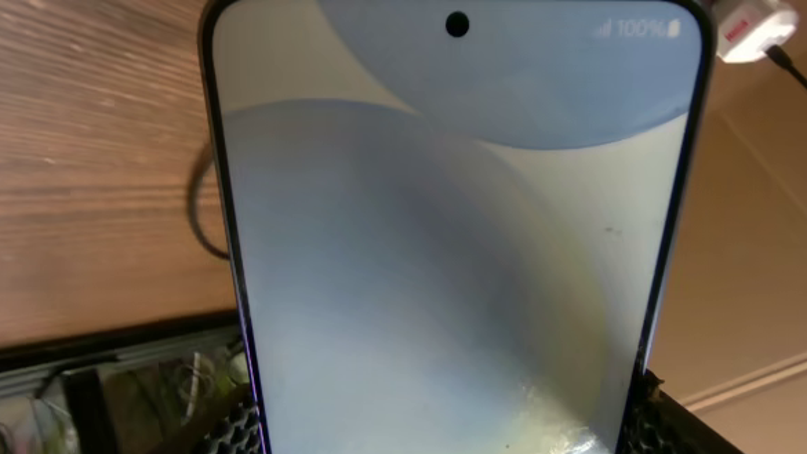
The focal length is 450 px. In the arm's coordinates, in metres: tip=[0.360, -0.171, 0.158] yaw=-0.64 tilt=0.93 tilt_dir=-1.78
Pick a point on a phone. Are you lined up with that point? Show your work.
Phone: at (453, 137)
Spot straight below the gripper: (420, 408)
Error right in the image ≈ 0.024 m
Error up in the image ≈ 0.038 m
Image right, in the arm's axes = (cos(yaw), sin(yaw)) = (cos(-0.64), sin(-0.64)) = (0.802, -0.597)
Image up, in the arm's axes = (-sin(yaw), cos(yaw)) = (0.597, 0.802)
Move = error right × image right + error up × image up = 0.024 × (0.802, -0.597) + 0.038 × (0.597, 0.802) = (0.042, 0.016) m
Goal = tip + move = (0.360, -0.171) + (0.042, 0.016) = (0.402, -0.155) m
Distance to move = √(0.042² + 0.016²) = 0.045 m
Lined up (within 0.02 m)? 0.045 ≥ 0.02, so no
